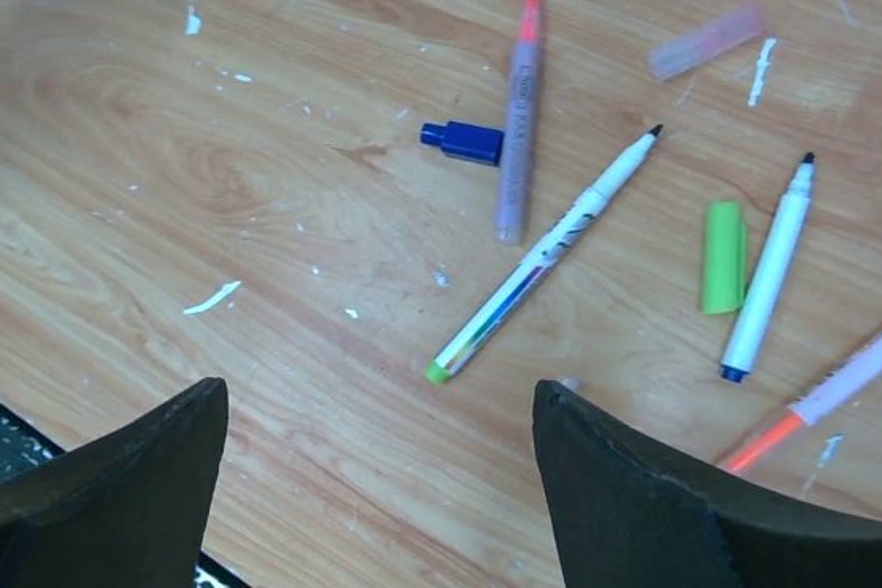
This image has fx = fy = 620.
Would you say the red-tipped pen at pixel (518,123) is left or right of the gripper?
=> Right
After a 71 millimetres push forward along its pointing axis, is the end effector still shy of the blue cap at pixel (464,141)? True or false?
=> True
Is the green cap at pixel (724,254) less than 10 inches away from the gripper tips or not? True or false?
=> True
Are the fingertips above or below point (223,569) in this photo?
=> Above
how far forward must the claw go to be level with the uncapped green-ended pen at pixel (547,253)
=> 9.4 centimetres
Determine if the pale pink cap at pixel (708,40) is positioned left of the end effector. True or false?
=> False
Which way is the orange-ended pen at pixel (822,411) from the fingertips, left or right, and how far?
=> Right: 16.1 centimetres
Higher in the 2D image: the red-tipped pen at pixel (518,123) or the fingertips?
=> The red-tipped pen at pixel (518,123)
